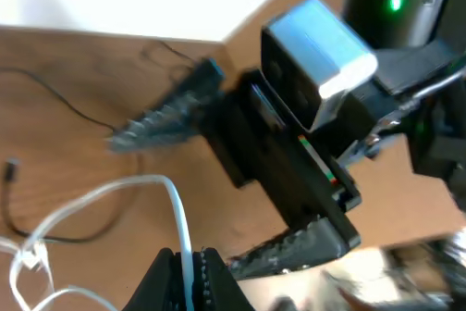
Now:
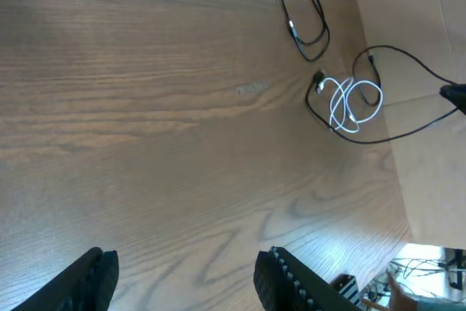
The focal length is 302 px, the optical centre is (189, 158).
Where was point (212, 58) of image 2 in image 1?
hidden
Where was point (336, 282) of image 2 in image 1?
[275, 307]
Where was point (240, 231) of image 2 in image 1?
hidden
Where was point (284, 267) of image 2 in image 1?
on the gripper
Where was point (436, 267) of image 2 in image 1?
[383, 274]
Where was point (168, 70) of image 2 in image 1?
[81, 153]
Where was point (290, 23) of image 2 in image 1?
hidden
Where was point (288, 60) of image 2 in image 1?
hidden
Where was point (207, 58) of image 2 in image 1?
hidden
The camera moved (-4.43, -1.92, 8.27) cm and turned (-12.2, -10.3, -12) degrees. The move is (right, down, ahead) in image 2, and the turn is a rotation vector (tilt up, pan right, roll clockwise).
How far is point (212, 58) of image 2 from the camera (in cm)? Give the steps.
In image 1: hidden, so can't triangulate
Depth ≈ 50.3 cm
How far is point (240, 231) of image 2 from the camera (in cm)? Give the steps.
In image 1: hidden, so can't triangulate
Depth ≈ 49.8 cm
